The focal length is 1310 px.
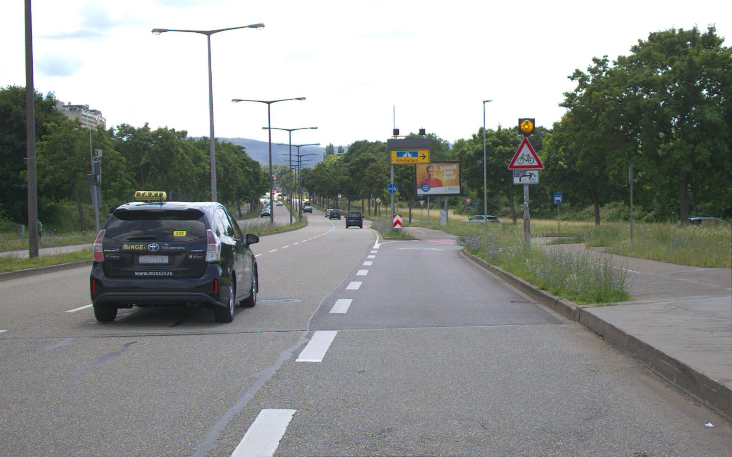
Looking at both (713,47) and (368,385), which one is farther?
(713,47)

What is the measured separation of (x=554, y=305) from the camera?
20.5 m

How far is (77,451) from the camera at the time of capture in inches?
312

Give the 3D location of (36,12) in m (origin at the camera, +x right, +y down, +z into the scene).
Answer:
(-8.01, -5.14, 31.94)

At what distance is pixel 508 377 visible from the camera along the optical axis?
1152 cm

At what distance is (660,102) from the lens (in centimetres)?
7257

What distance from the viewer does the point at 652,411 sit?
9.83 m

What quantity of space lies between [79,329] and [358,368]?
4651mm

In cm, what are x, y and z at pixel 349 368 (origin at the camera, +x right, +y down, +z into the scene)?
(-13, 133, 1210)

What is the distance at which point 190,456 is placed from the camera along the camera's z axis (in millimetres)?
7942

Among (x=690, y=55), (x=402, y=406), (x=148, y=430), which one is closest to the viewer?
(x=148, y=430)

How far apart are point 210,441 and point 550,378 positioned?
4125mm

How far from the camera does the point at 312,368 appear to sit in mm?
12016

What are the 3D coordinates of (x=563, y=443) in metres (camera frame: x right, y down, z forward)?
(1.29, 1.42, 8.45)

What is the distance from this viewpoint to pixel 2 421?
894 cm

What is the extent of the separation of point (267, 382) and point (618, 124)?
65.9 m

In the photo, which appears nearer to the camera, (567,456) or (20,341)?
(567,456)

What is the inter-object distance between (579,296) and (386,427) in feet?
36.5

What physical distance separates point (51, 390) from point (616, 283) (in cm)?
992

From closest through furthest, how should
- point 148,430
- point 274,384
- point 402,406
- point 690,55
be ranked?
point 148,430
point 402,406
point 274,384
point 690,55

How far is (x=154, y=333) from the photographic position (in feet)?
49.4

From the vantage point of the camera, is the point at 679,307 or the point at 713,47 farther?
the point at 713,47

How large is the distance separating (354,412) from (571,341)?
226 inches
